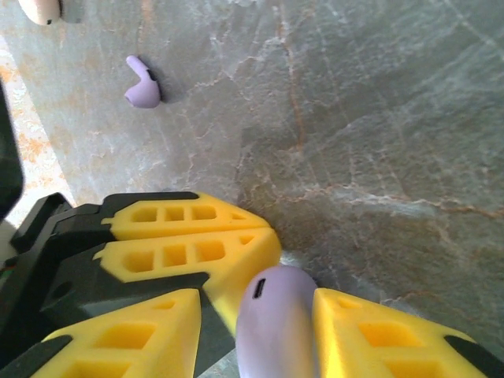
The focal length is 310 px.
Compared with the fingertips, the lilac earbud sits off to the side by 56 mm left.
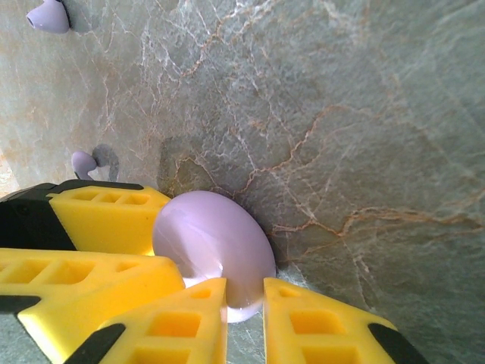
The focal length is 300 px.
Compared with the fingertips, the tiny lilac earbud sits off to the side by 102 mm left.
